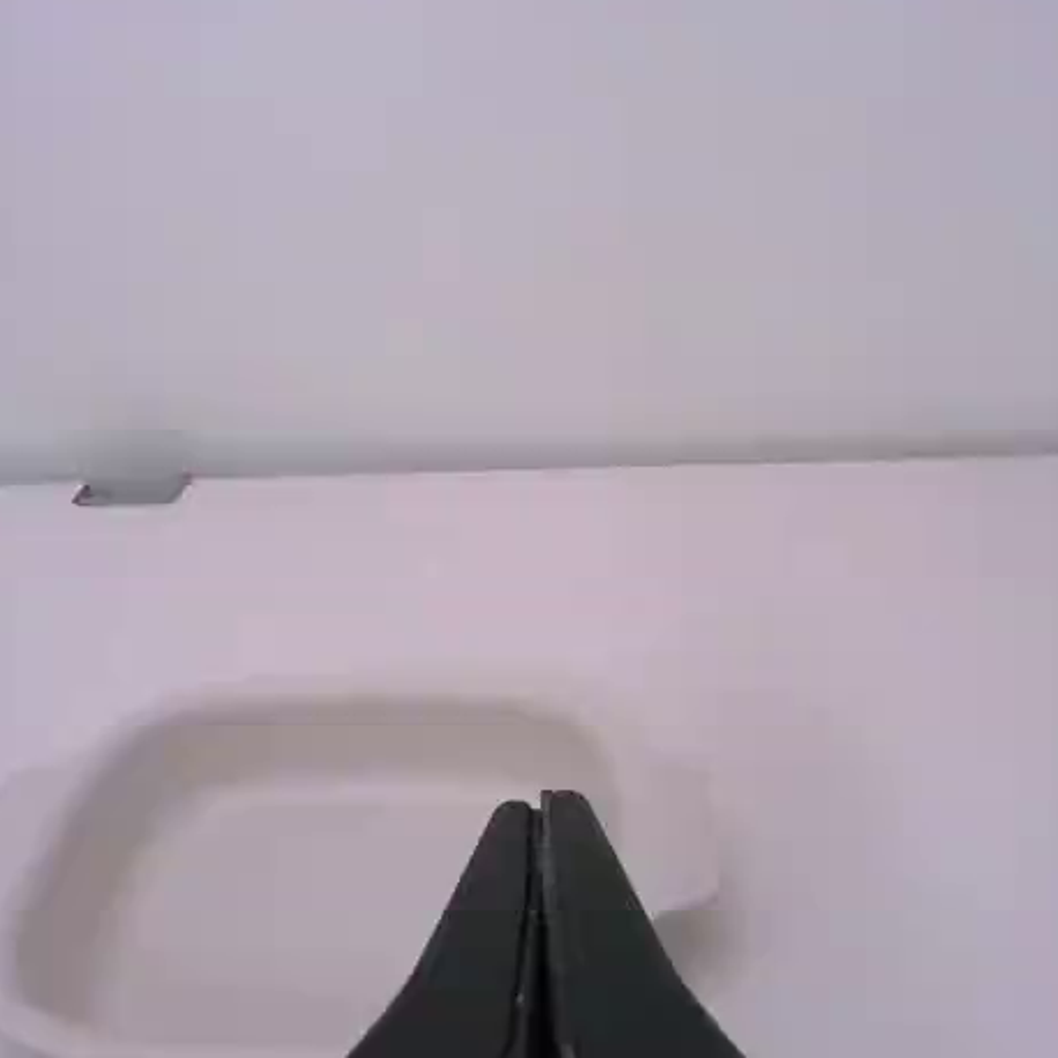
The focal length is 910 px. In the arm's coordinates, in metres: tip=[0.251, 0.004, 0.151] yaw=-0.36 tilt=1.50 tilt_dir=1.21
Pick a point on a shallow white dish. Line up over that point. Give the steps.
Shallow white dish: pixel (227, 883)
Spot straight below the gripper: below the image
Error right in the image ~ -0.114 m
Error up in the image ~ 0.144 m
Image right, in the arm's axes = (cos(yaw), sin(yaw)) = (cos(-0.36), sin(-0.36)) = (0.936, -0.352)
Image up, in the arm's axes = (-sin(yaw), cos(yaw)) = (0.352, 0.936)
Move = error right * image right + error up * image up = -0.114 * (0.936, -0.352) + 0.144 * (0.352, 0.936) = (-0.056, 0.175) m
New position = tip + move = (0.251, 0.004) + (-0.056, 0.175) = (0.195, 0.179) m
Length of the move = sqrt((-0.056)**2 + 0.175**2) = 0.184 m
Lined up already (within 0.02 m)? 0.184 >= 0.02, so no
